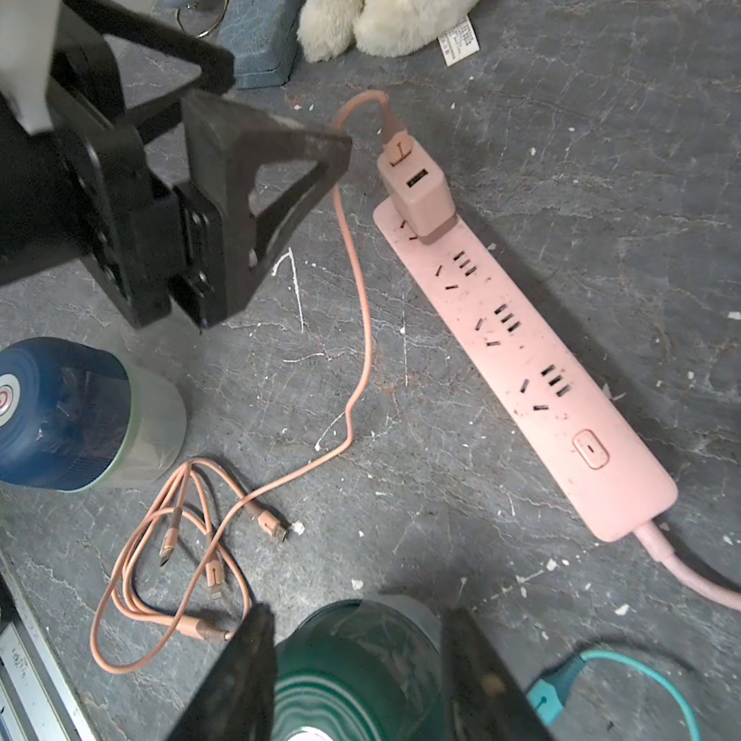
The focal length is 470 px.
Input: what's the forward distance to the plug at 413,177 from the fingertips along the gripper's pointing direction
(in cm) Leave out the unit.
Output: 20.9
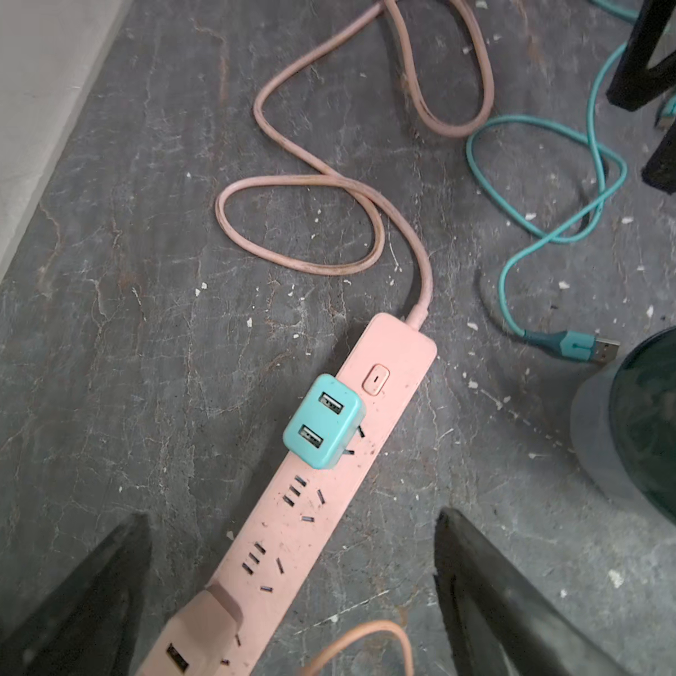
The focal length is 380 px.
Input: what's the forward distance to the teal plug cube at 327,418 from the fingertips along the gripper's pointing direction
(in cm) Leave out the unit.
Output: 8.3
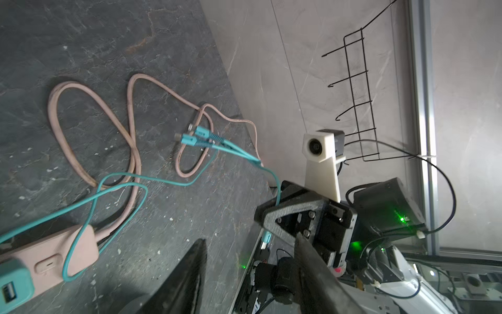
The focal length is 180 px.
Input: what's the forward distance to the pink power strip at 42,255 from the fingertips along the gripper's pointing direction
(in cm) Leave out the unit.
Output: 4.6
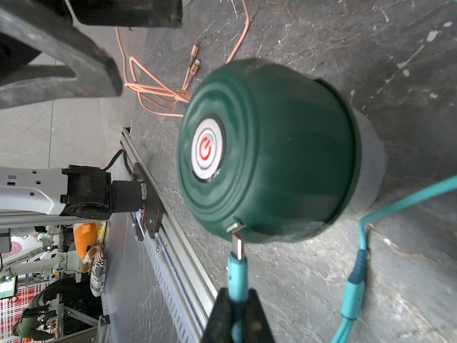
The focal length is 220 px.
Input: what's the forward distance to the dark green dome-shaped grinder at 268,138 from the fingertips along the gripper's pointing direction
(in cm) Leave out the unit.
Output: 1.4
